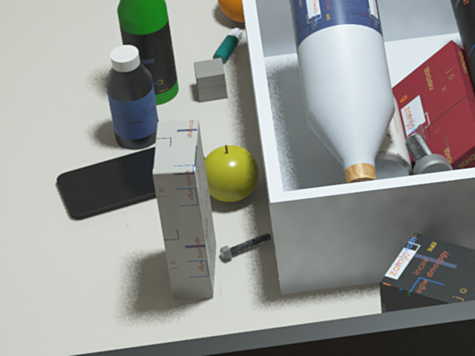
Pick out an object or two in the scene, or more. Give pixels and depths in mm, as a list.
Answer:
- box (185, 208): 1889 mm
- plug (228, 45): 2259 mm

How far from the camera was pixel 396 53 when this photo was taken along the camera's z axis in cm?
223.4

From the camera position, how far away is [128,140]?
2146 mm

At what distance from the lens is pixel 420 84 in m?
2.088

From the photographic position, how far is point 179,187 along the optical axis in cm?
187.2

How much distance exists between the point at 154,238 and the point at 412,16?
418 mm

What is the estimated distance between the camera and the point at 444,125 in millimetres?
2016

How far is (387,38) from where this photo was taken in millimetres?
2248

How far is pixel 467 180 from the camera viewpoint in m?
1.882

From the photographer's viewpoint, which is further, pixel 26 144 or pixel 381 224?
pixel 26 144

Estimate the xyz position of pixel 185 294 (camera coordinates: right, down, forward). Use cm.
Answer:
(-5.2, 11.5, 196.2)

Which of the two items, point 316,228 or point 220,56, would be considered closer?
point 316,228

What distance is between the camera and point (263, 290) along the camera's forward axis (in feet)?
6.447

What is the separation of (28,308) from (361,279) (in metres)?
0.331

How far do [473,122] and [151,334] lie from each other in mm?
383

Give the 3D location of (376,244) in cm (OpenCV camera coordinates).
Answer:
(13.4, 6.4, 192.5)

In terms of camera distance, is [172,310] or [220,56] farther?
[220,56]

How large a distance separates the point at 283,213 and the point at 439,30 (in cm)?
44.8
